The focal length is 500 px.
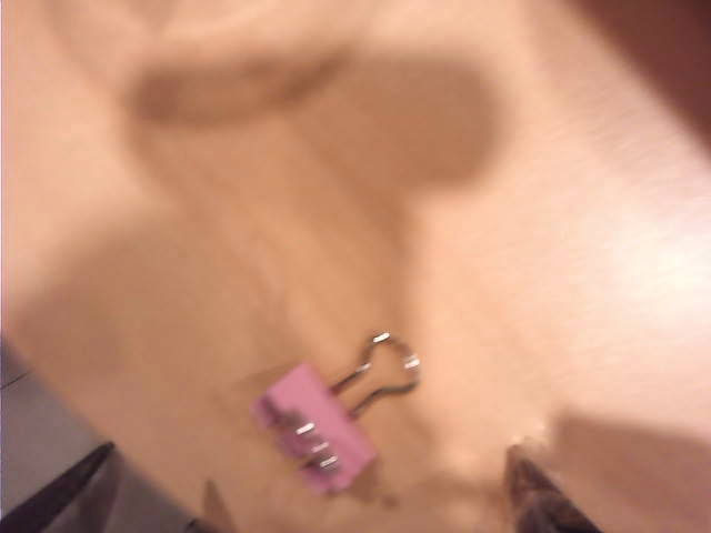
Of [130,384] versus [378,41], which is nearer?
[378,41]

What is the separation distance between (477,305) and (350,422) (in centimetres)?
3.9

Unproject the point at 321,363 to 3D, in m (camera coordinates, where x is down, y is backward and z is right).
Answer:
(0.022, -0.114, -0.009)

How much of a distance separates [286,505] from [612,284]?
0.09m

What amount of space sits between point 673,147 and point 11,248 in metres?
0.16

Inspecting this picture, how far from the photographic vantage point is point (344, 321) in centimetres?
11.1

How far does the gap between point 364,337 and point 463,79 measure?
56 mm

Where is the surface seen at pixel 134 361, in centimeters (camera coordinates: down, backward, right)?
(2.4, -12.9, -5.7)

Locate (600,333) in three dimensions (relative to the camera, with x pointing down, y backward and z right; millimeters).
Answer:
(13, -96, 45)

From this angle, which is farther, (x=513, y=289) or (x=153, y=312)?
(x=153, y=312)

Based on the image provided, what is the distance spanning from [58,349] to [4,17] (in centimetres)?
8.5

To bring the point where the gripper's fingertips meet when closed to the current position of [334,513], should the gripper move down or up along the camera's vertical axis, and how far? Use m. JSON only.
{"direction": "down", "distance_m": 0.021}

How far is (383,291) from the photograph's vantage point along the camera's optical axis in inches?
4.22

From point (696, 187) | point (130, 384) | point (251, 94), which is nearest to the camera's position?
point (696, 187)

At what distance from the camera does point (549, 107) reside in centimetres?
9.3

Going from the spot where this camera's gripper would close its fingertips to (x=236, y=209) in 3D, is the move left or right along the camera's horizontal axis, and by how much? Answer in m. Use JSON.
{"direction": "left", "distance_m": 0.020}

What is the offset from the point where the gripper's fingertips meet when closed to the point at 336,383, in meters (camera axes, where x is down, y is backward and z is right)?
(-0.010, -0.018, 0.003)

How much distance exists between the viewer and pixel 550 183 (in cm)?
9.5

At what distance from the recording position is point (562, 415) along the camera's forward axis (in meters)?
0.10

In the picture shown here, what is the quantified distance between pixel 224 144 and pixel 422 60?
4.7 centimetres

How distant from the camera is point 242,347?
4.69 inches

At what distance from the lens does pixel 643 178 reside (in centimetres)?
9.0

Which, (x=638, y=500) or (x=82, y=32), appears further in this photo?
(x=82, y=32)

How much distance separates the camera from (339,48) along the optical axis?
102 mm

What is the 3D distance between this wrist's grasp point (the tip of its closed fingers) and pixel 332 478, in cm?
2.3

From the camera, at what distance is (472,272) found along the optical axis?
101 millimetres

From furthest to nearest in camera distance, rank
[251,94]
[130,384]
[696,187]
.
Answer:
1. [130,384]
2. [251,94]
3. [696,187]
